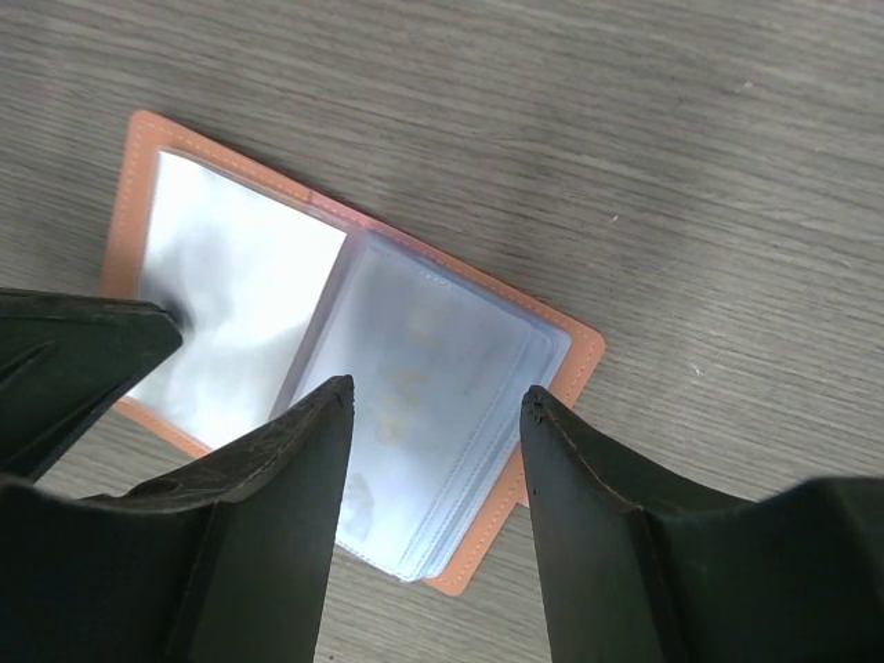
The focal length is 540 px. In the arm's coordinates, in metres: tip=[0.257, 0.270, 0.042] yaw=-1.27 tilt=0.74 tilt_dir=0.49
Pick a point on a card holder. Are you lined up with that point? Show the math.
Card holder: pixel (439, 344)
Going straight down, the gripper lands at: (449, 374)
Gap right in the image ≈ -0.003 m
Gap up in the image ≈ 0.010 m
Image right, in the arm's axes = (cos(yaw), sin(yaw)) = (cos(-1.27), sin(-1.27)) = (0.296, -0.955)
Image up, in the arm's axes = (-sin(yaw), cos(yaw)) = (0.955, 0.296)
Move = gap right × image right + gap up × image up = -0.003 × (0.296, -0.955) + 0.010 × (0.955, 0.296) = (0.009, 0.006) m
Goal = tip + move = (0.257, 0.270) + (0.009, 0.006) = (0.266, 0.276) m
Length of the move = √(0.009² + 0.006²) = 0.011 m
Lined up (within 0.02 m)? 0.011 < 0.02, so yes
